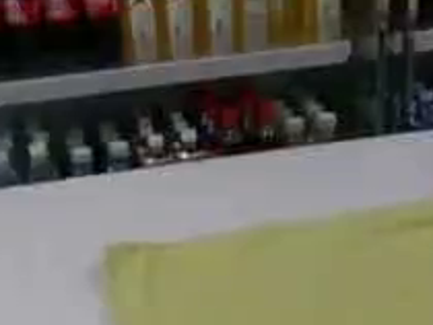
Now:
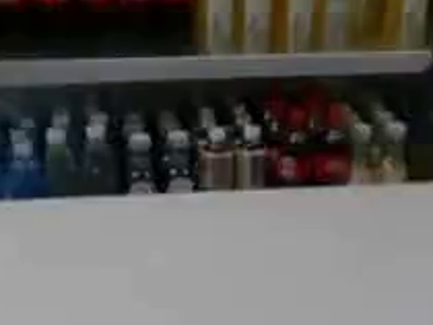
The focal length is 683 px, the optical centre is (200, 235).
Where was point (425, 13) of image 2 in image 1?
[339, 7]
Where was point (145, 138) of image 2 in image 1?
[86, 151]
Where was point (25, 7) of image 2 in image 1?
out of view
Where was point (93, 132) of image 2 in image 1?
[35, 150]
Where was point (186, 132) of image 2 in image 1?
[126, 142]
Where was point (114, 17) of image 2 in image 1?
[43, 38]
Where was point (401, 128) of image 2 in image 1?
[331, 118]
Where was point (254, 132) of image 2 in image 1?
[191, 135]
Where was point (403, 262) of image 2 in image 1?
[288, 211]
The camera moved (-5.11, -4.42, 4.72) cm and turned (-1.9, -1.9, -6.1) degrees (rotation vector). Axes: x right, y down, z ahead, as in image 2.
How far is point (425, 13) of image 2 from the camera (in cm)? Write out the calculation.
In image 1: (339, 7)
Lens distortion: small
Without the rotation = (339, 7) rotated by (1.9, 1.9, 6.1) degrees = (390, -3)
Shift in x = 390 - 425 = -35 px
Pixels from centre = 390 - 200 = 190 px
Depth = (focal length · move right - pixels from centre · move ahead) / shift = (683 · (-5.11) - 190 · 4.72) / (-35) = (-3490.13 - 896.8) / (-35) = -4386.93 / (-35) = 125.3 cm
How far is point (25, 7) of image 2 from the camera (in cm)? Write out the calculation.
In image 1: out of view, so can't triangulate
Depth by eye ≈ 114.3 cm
